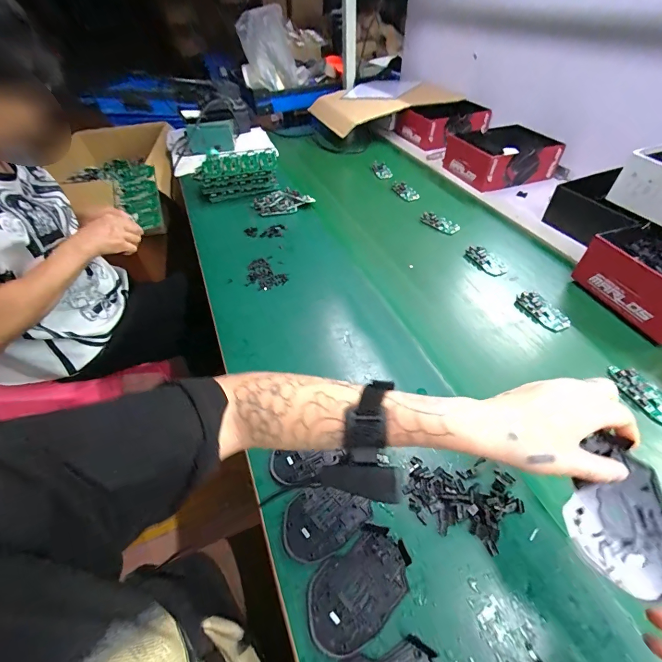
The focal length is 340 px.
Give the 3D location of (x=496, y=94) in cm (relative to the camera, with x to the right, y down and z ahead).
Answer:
(59.8, -85.5, 124.9)

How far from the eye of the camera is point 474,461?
42.2 cm

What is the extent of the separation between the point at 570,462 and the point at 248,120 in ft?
4.864

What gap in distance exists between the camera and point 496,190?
92.2 centimetres

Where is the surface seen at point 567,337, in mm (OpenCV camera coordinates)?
(392, 10, 572)

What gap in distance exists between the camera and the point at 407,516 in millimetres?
393

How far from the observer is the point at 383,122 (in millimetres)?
1170

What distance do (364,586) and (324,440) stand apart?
17.6 centimetres

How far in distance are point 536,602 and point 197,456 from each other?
0.353 m

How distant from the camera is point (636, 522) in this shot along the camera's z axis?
0.894ft

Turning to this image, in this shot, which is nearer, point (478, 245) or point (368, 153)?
point (478, 245)

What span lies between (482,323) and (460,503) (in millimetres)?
317

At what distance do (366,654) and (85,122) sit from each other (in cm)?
196.2

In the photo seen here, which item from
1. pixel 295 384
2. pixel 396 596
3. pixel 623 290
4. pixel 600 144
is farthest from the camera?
pixel 600 144

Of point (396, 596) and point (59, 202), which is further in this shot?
point (59, 202)

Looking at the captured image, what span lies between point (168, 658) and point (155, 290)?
80.8cm

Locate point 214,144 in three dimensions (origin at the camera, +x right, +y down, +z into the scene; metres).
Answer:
(-0.398, -0.638, 1.183)

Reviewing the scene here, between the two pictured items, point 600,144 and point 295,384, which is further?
point 600,144

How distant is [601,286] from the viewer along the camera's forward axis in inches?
23.71

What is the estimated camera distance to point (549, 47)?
3.589 ft

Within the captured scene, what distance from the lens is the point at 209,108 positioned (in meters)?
1.101

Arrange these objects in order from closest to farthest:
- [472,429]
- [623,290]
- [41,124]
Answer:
[472,429]
[623,290]
[41,124]

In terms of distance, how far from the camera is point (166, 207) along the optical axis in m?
1.178
